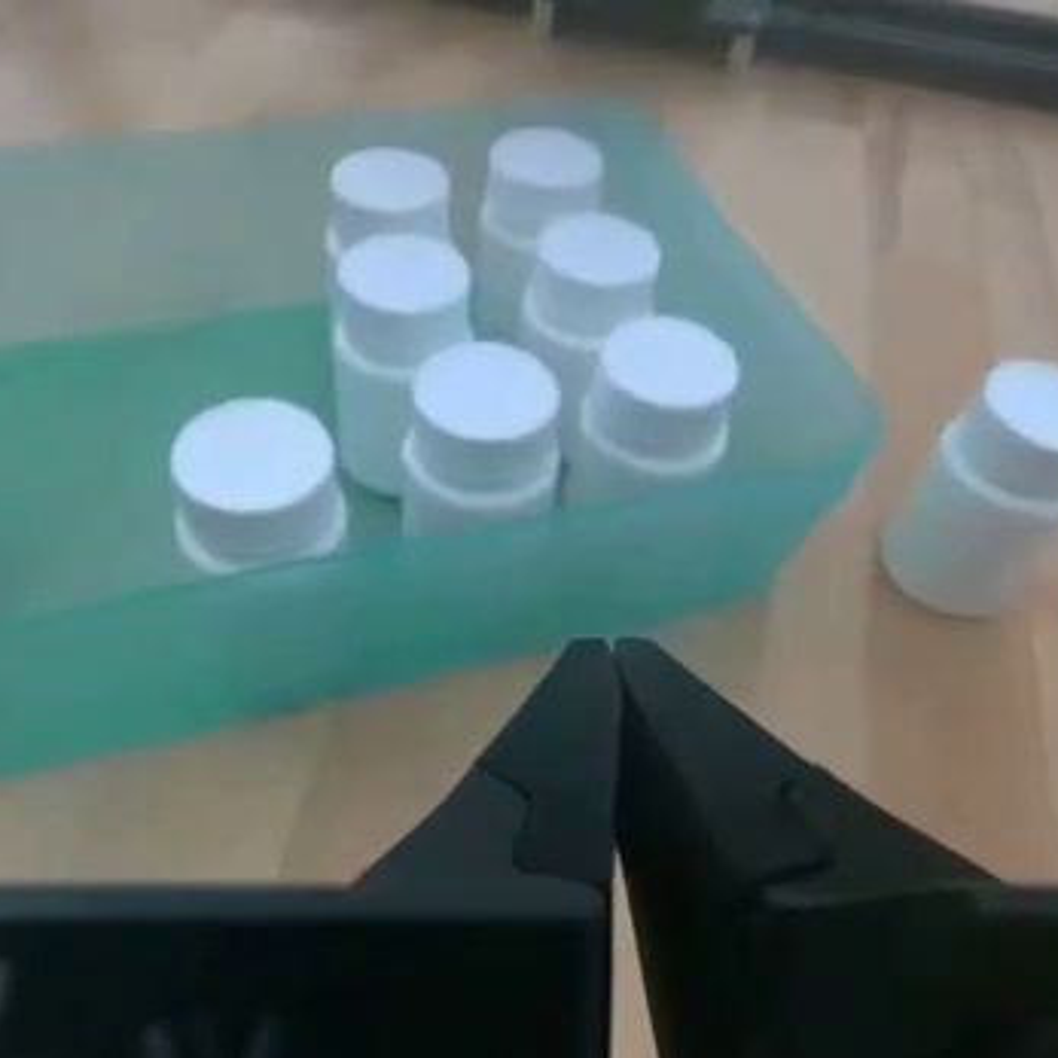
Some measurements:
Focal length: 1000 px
Query: Two boxes are each made to snugly fit one item, the round white cap near (596, 269) or the teal basket near (74, 285). Which box is made for the teal basket near (74, 285), the bigger box or the smaller box?
Result: the bigger box
Query: Would the horizontal pixel coordinate of the centre be larger than that of the teal basket near (74, 285)?
Result: yes
Query: Would a photo of the round white cap near (596, 269) taken from the same distance as one of the teal basket near (74, 285) show it smaller?
Result: yes
Query: If you nudge a selection box from the bottle near (1032, 440) to the round white cap near (596, 269) on this image using arrow keys, do you press right or left?
Result: left
